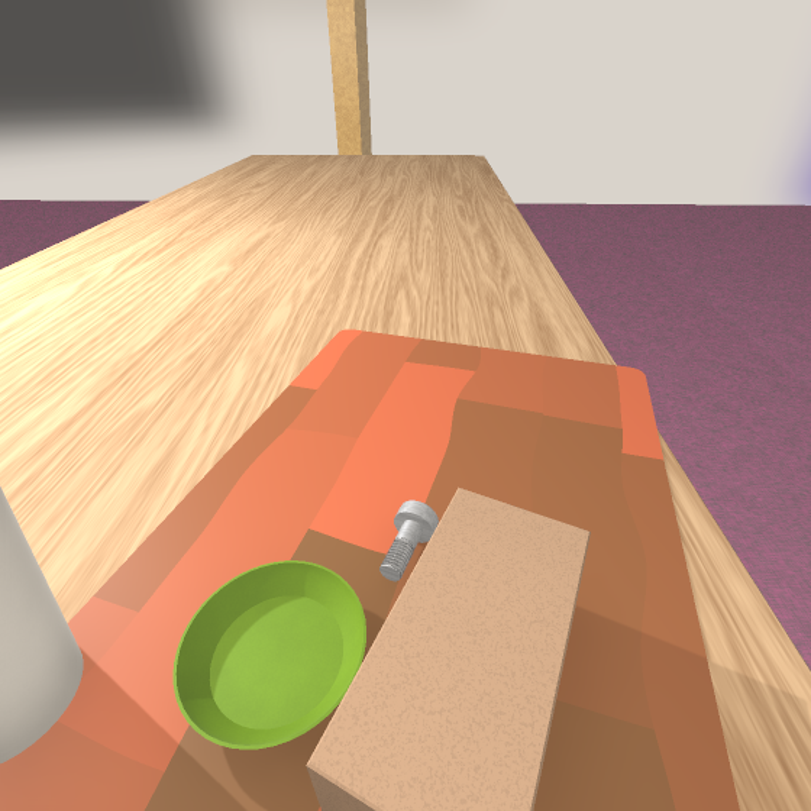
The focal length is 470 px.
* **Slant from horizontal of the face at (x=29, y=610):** 84°
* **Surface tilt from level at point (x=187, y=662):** 56°
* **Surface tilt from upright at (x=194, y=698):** 38°
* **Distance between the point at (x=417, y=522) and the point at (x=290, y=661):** 88mm
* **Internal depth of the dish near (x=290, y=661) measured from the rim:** 13mm
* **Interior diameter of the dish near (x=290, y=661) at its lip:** 76mm
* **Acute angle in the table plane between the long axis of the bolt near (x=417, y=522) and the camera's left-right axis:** 67°
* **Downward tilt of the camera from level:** 35°
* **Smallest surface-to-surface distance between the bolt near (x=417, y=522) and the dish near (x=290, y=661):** 19mm
